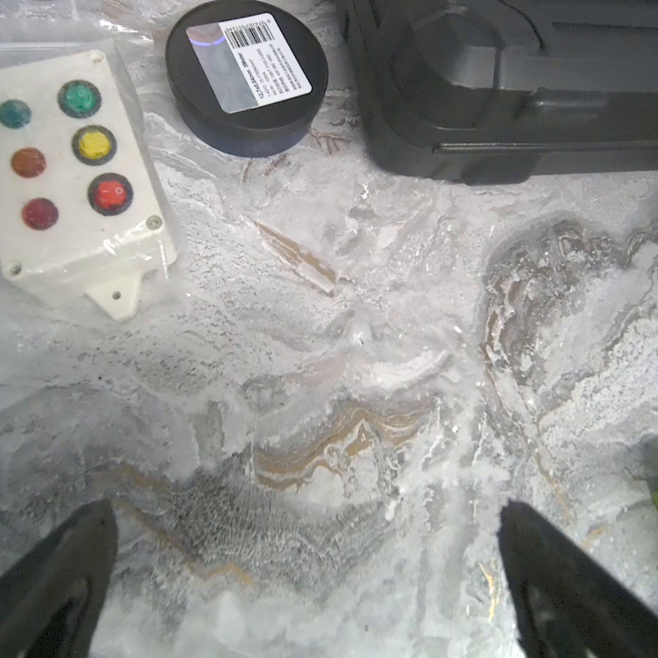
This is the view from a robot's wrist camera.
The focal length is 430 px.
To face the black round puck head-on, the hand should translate 0.031 m left and 0.086 m up.
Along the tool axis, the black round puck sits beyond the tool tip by 0.181 m.
